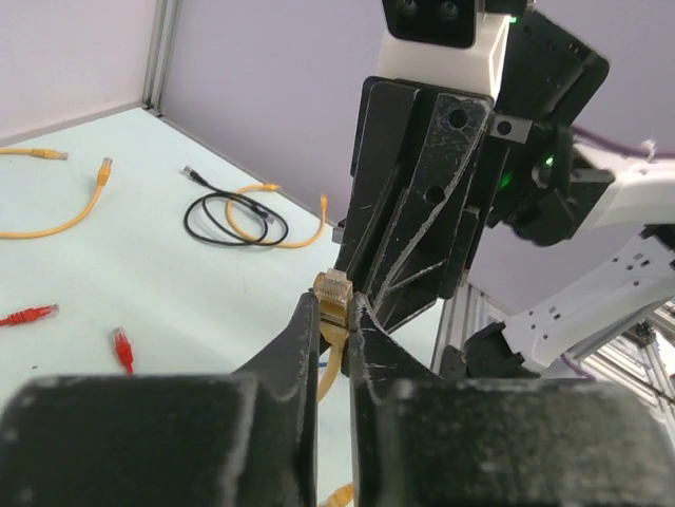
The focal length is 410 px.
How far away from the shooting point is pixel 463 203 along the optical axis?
19.1cm

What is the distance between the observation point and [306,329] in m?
0.110

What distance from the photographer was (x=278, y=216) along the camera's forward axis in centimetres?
73.1

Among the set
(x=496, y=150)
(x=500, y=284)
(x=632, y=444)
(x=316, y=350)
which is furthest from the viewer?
(x=500, y=284)

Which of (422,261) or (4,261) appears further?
(4,261)

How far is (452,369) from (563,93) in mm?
485

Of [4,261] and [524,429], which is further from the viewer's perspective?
[4,261]

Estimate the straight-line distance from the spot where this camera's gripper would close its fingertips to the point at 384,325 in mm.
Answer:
54

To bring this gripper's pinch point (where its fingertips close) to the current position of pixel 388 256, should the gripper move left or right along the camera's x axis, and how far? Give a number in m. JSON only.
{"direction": "right", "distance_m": 0.022}

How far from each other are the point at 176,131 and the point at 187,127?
0.274ft

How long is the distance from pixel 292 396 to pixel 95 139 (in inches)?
29.88

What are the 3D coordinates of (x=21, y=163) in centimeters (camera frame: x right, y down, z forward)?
(-44.8, -13.1, 57.2)

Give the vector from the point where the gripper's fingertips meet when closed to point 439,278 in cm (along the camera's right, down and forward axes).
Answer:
(5.2, -0.7, 6.2)

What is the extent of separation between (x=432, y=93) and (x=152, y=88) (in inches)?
32.20

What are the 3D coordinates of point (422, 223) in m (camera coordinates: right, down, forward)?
(0.035, -0.015, 0.180)

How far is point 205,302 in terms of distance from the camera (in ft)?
1.782

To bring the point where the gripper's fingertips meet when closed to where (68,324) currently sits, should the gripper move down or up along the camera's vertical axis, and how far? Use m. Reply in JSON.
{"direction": "down", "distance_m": 0.056}

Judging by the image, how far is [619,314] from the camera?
1.480ft

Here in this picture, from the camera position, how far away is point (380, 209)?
0.183 metres

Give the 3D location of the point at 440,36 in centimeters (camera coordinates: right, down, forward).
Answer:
(4.3, -9.6, 17.8)

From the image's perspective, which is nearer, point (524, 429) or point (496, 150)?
point (524, 429)

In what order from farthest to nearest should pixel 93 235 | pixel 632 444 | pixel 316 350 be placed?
pixel 93 235
pixel 316 350
pixel 632 444

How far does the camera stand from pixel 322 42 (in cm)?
70.4

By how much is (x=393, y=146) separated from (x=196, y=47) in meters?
0.749

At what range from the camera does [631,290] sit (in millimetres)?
435

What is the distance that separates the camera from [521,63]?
23.0 cm

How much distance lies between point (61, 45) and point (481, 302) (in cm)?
83.5
